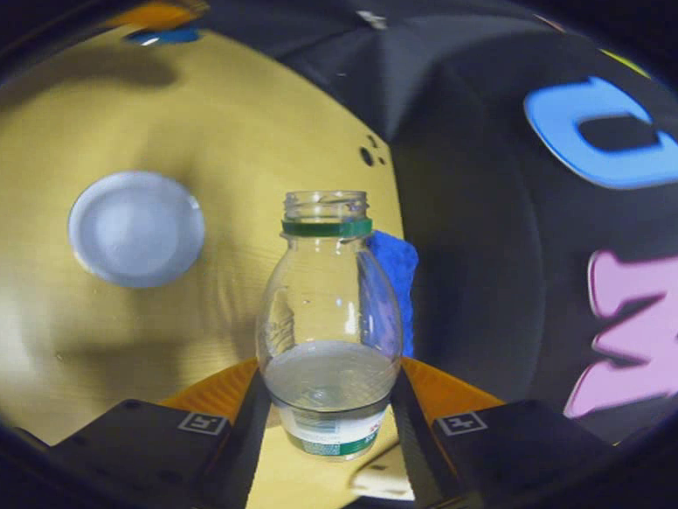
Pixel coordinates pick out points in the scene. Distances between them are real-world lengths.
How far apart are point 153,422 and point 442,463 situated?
0.088 meters

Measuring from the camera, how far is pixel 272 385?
0.101 meters

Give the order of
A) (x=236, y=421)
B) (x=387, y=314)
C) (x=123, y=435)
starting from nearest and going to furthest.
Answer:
(x=123, y=435) < (x=236, y=421) < (x=387, y=314)

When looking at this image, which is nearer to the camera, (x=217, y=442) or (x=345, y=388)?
(x=217, y=442)

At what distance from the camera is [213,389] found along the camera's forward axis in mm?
96

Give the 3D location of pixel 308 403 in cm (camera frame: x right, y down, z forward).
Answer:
(-1.1, 6.4, 9.6)

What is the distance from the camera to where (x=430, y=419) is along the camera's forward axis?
0.258ft

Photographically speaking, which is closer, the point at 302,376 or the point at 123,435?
the point at 123,435

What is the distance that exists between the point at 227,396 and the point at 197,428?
0.029 m

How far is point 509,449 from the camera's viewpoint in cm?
5.0

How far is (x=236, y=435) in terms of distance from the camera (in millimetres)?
69

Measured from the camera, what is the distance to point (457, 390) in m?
0.097

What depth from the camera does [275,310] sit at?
102 mm

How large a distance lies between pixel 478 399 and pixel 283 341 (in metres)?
0.080

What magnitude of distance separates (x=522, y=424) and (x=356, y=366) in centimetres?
6.6

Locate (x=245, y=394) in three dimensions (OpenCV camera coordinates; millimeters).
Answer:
(-36, 61, 95)

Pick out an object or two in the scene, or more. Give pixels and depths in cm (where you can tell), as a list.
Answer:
- bottle (329, 322): 9.7 cm
- cup (135, 228)

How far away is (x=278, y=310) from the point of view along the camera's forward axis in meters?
0.101
